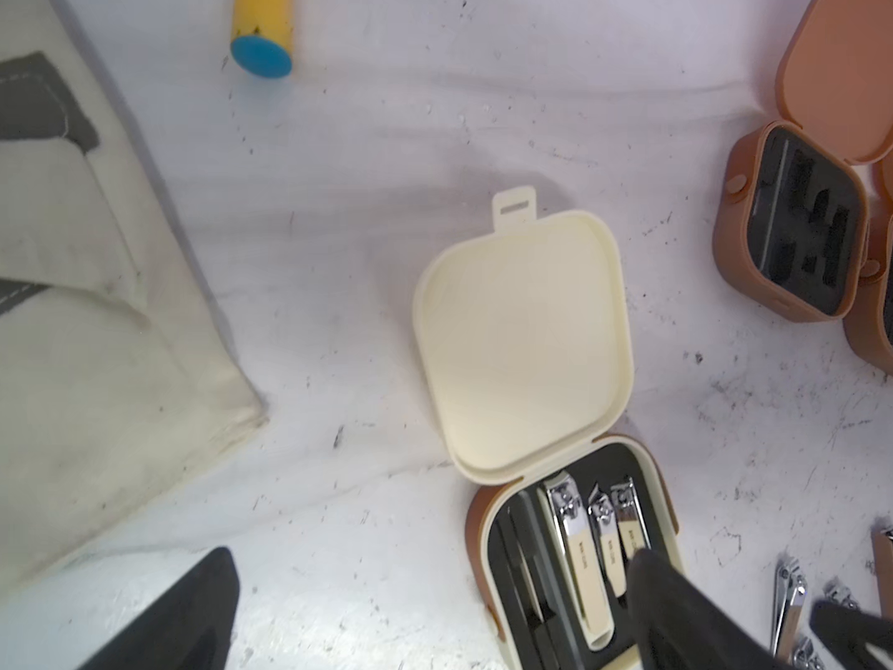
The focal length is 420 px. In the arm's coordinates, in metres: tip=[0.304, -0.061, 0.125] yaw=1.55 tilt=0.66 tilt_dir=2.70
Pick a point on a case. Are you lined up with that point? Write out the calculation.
Case: at (520, 304)
Spot straight below the gripper: (369, 477)
Offset right in the picture ≈ 0.065 m
Offset up in the picture ≈ 0.075 m
Picture right, in the arm's axes = (cos(yaw), sin(yaw)) = (cos(1.55), sin(1.55)) = (0.021, 1.000)
Picture up, in the arm's axes = (-sin(yaw), cos(yaw)) = (-1.000, 0.021)
Move = offset right × picture right + offset up × picture up = 0.065 × (0.021, 1.000) + 0.075 × (-1.000, 0.021) = (-0.074, 0.067) m
New position = tip + move = (0.304, -0.061) + (-0.074, 0.067) = (0.230, 0.006) m
Length of the move = √((-0.074)² + 0.067²) = 0.100 m
Lined up (within 0.02 m)? 0.100 ≥ 0.02, so no
